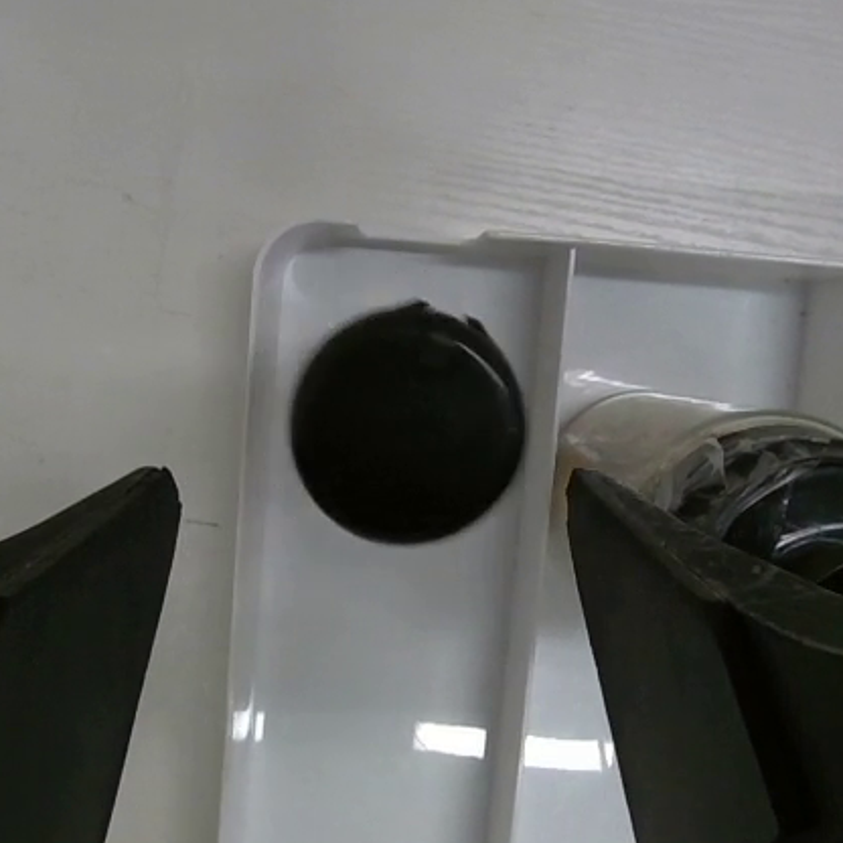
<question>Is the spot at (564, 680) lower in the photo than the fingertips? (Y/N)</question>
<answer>Y</answer>
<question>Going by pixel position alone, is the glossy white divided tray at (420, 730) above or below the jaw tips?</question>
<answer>below</answer>
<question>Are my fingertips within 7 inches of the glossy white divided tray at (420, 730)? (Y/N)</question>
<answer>Y</answer>
